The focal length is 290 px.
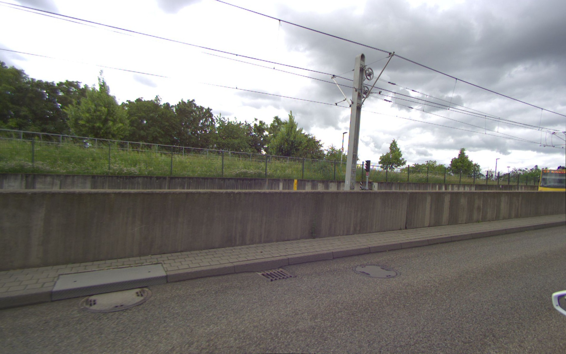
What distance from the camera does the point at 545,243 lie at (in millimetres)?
7284

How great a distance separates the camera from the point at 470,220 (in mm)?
9716

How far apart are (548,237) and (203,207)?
9295 mm

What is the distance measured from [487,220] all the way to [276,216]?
794 centimetres

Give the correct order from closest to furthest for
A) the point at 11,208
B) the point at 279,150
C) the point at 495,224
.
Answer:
the point at 11,208
the point at 495,224
the point at 279,150

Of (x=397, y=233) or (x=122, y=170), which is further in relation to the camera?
(x=122, y=170)

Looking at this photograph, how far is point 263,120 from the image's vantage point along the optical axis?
5422 centimetres

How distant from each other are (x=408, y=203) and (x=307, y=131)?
5189 centimetres

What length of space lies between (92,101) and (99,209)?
1804 cm

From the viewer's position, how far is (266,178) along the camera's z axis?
15.8 meters

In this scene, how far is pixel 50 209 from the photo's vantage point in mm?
4140

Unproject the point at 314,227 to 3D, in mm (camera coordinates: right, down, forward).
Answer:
(679, 1045, 6586)

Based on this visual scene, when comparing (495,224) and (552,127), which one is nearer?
(495,224)

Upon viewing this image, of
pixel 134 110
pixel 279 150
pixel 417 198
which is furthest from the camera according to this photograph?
pixel 134 110

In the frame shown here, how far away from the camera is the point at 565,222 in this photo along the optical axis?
11.3m

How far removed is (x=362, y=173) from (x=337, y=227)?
13.8 meters

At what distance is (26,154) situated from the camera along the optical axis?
1201cm

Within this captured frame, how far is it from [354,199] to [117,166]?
10.6 m

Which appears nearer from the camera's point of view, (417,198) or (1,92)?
(417,198)

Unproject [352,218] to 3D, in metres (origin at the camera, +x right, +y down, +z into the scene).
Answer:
(1.67, 0.93, 7.16)

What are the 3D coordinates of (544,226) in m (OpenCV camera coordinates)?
(8.97, 1.58, 10.05)

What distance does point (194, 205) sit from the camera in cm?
519

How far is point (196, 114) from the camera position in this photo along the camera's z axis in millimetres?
41767
